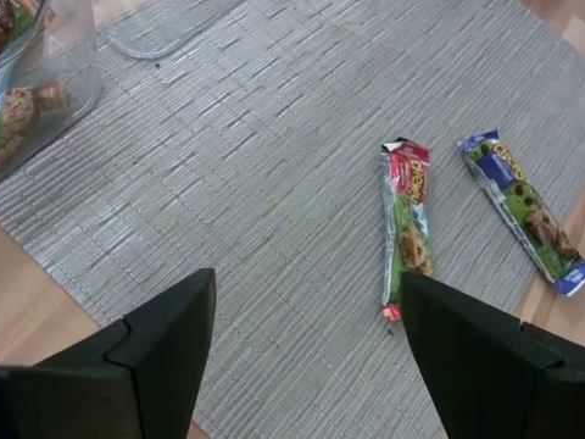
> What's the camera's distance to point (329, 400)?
25.4 centimeters.
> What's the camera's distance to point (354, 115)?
33.5 centimeters.
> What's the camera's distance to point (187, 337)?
8.0 centimeters.
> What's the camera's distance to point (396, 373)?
27.0 centimeters.
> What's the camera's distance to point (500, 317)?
7.8 centimeters.
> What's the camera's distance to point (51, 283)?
23.9 centimeters.
